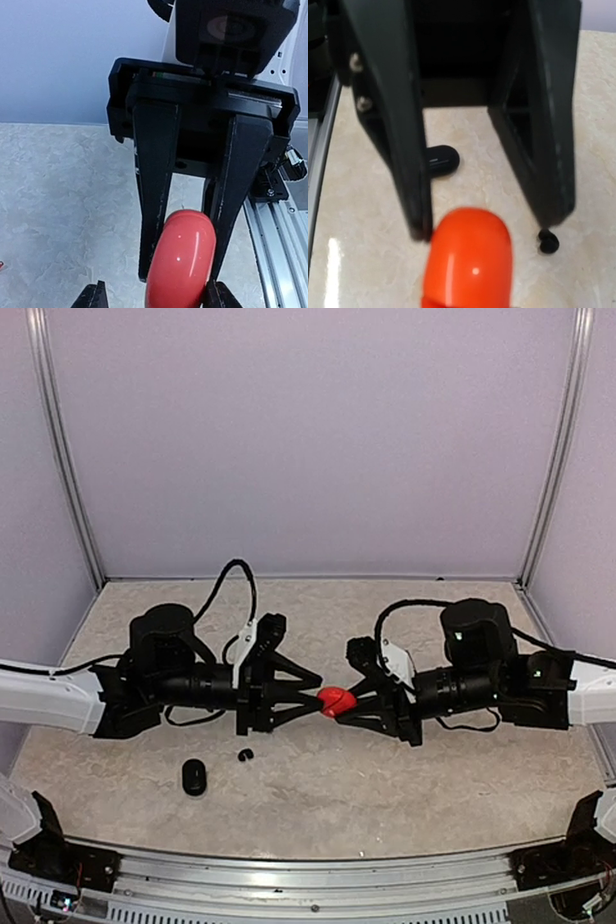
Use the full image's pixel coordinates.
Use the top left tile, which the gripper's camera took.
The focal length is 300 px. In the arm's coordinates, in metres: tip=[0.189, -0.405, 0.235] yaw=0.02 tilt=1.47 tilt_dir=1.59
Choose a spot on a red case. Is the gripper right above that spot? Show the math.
Red case: pixel (179, 282)
Spot straight below the gripper: (154, 295)
Gap right in the picture: about 0.008 m
Gap up in the picture: about 0.000 m
Picture right, in the arm's axes = (cos(yaw), sin(yaw)) = (cos(0.02), sin(0.02)) = (1.000, 0.020)
Picture up, in the arm's axes = (-sin(yaw), cos(yaw)) = (-0.020, 1.000)
Move = gap right * picture right + gap up * picture up = 0.008 * (1.000, 0.020) + 0.000 * (-0.020, 1.000) = (0.008, 0.000) m
Target = tip + move = (0.189, -0.405) + (0.008, 0.000) = (0.197, -0.405) m
Distance to move = sqrt(0.008^2 + 0.000^2) = 0.008 m
Lined up (within 0.02 m)? 0.008 < 0.02, so yes
